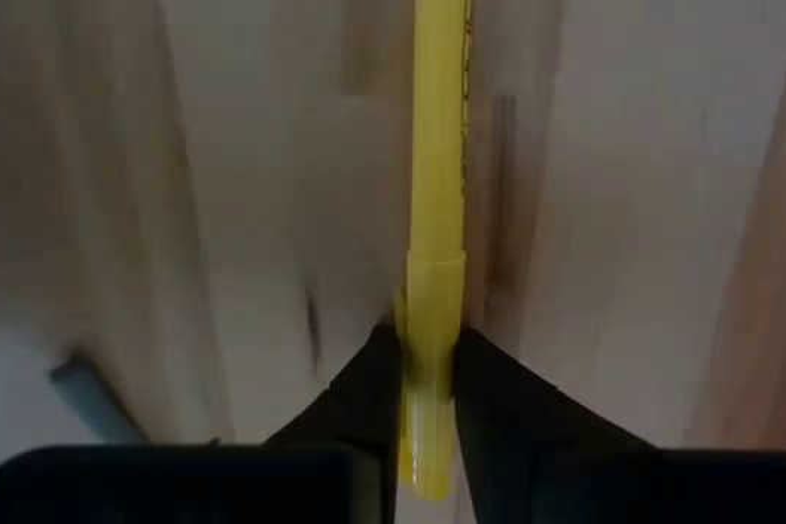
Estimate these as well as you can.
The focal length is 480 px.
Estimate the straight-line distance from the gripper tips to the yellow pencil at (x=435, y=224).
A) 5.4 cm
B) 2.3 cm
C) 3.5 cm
C)
